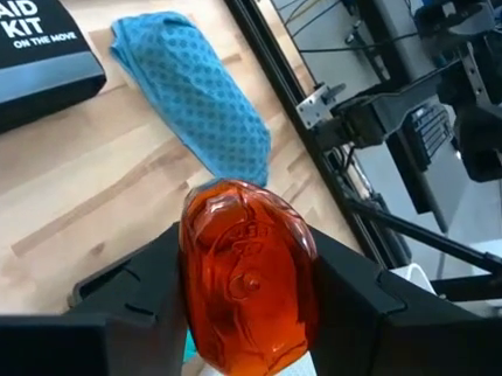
Input: Does the cloth at (165, 54) have to move left or right to be centred horizontally in the picture?
Output: Right
Input: To get the cloth at (165, 54) onto the red bottle at (248, 251), is the required image direction down or up?
Output: Down
Input: Which horizontal direction does the cloth at (165, 54) take toward the red bottle at (248, 251) in this image, right or left?
Output: Right
Input: Looking at the gripper camera image, is the cloth at (165, 54) wider than 200 mm?
Output: No
